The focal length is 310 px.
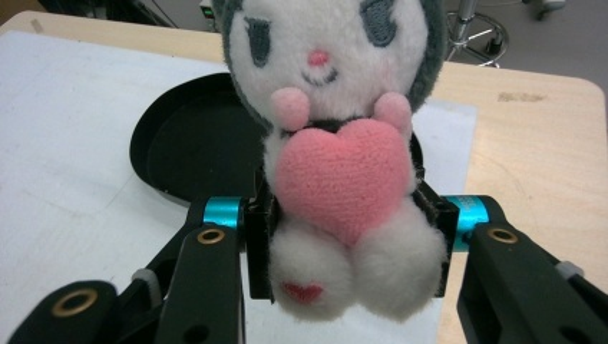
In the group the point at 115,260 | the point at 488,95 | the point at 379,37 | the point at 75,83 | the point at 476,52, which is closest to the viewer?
the point at 379,37

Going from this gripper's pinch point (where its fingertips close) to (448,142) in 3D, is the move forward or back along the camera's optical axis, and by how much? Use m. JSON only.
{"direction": "forward", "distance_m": 0.186}

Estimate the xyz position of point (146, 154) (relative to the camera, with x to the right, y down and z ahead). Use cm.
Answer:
(-17.3, -1.9, 34.3)

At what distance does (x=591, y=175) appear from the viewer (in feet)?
0.898

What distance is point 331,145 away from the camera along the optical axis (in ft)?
0.194

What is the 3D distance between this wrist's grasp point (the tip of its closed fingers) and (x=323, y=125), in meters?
0.046

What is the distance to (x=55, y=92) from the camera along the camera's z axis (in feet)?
1.453

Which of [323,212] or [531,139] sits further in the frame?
[531,139]

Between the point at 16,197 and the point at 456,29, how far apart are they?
1252mm

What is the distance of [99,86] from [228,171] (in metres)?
0.265

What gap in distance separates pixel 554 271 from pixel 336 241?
41 mm

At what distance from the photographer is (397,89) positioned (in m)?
0.067

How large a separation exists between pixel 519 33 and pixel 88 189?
4.793 ft

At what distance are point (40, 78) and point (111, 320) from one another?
1.897 ft

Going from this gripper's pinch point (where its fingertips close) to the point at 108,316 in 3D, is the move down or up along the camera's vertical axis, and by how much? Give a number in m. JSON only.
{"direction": "down", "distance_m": 0.017}

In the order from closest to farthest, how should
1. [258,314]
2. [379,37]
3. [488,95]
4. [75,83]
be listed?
[379,37] → [258,314] → [488,95] → [75,83]

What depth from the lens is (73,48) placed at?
0.498 m

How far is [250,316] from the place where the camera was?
0.240 m

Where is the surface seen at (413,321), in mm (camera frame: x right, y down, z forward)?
(78, 106, 219)

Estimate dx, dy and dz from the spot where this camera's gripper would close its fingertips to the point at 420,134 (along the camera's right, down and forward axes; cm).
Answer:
(10.7, -4.4, 19.6)

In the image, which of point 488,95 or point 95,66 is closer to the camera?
point 488,95

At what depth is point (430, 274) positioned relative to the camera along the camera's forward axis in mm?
65

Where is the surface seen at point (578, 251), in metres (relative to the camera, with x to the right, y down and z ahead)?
(0.216, 0.063, 0.243)

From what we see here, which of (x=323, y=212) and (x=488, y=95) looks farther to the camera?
(x=488, y=95)

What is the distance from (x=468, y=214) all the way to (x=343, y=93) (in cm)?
4.6

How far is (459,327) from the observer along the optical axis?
0.217 m

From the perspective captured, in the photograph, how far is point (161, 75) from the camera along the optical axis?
1.371ft
